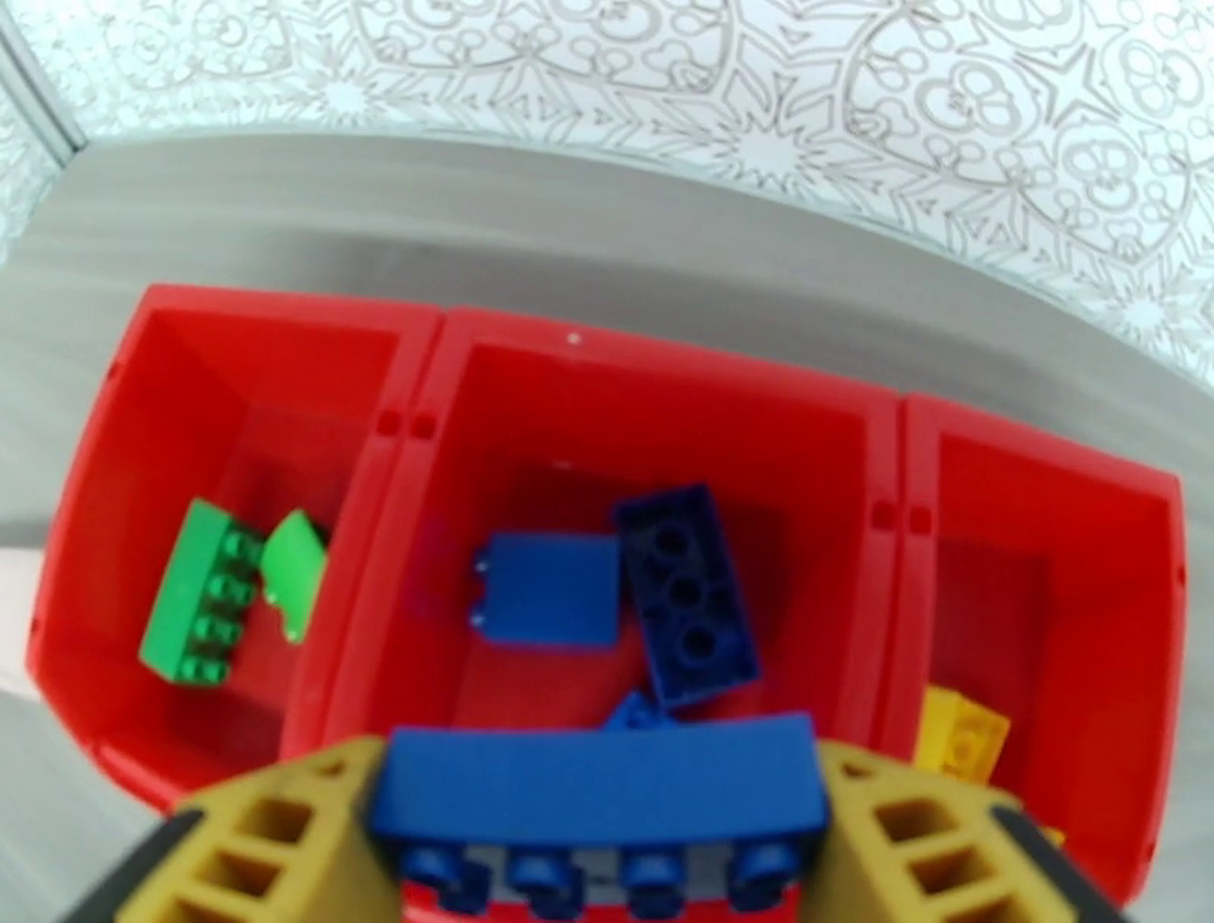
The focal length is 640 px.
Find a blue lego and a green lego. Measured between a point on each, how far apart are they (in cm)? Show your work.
Blue lego: at (676, 556), depth ≈ 19.3 cm
Green lego: at (196, 626), depth ≈ 17.7 cm
Difference in the image plane ≈ 16.3 cm
Depth difference = 19.3 - 17.7 = 1.6 cm
Distance = √(difference in the image plane² + depth difference²) = √(16.3² + 1.6²) = 16.4 cm
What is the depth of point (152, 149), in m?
0.317
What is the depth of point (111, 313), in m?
0.264
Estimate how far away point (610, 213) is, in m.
0.268
